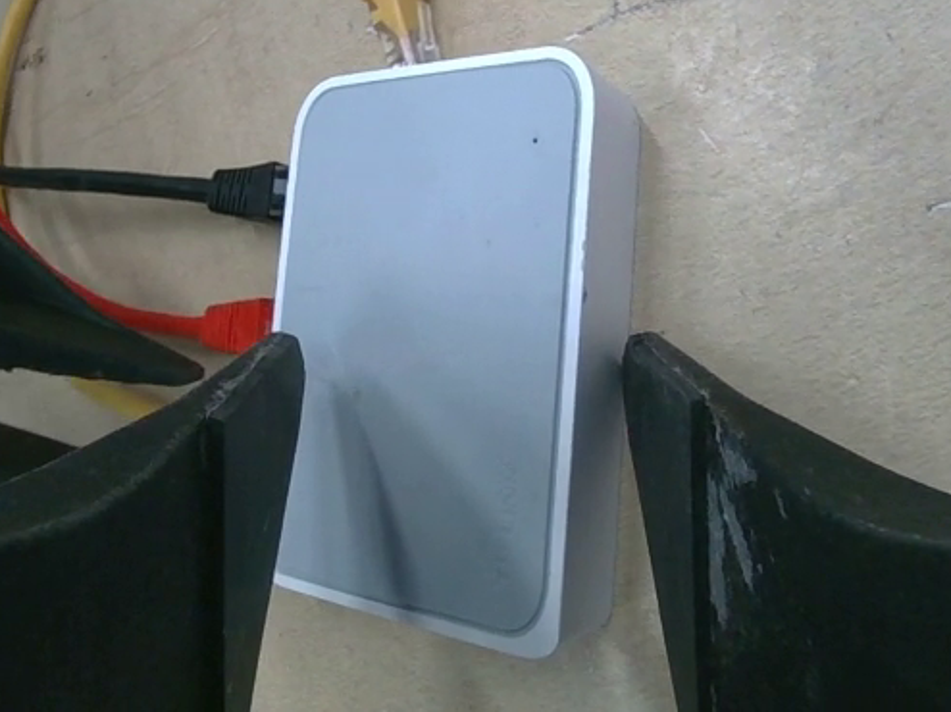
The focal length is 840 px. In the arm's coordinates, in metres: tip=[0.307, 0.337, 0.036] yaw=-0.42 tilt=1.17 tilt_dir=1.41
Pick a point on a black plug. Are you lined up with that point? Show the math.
Black plug: pixel (249, 187)
Spot straight below the gripper: (460, 409)
Offset right in the picture ≈ -0.065 m
Offset up in the picture ≈ 0.058 m
Picture right, in the arm's axes = (cos(yaw), sin(yaw)) = (cos(-0.42), sin(-0.42)) = (0.913, -0.408)
Picture up, in the arm's axes = (-sin(yaw), cos(yaw)) = (0.408, 0.913)
Move = offset right * picture right + offset up * picture up = -0.065 * (0.913, -0.408) + 0.058 * (0.408, 0.913) = (-0.036, 0.079) m
New position = tip + move = (0.307, 0.337) + (-0.036, 0.079) = (0.271, 0.416) m
Length of the move = sqrt((-0.036)^2 + 0.079^2) = 0.087 m
Lined up (within 0.02 m)? 0.087 >= 0.02, so no
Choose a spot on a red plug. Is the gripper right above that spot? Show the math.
Red plug: pixel (237, 322)
Spot straight below the gripper: (460, 409)
Offset right in the picture ≈ -0.066 m
Offset up in the picture ≈ 0.024 m
Picture right, in the arm's axes = (cos(yaw), sin(yaw)) = (cos(-0.42), sin(-0.42)) = (0.913, -0.408)
Picture up, in the arm's axes = (-sin(yaw), cos(yaw)) = (0.408, 0.913)
Move = offset right * picture right + offset up * picture up = -0.066 * (0.913, -0.408) + 0.024 * (0.408, 0.913) = (-0.050, 0.049) m
New position = tip + move = (0.307, 0.337) + (-0.050, 0.049) = (0.257, 0.386) m
Length of the move = sqrt((-0.050)^2 + 0.049^2) = 0.070 m
Lined up (within 0.02 m)? 0.070 >= 0.02, so no
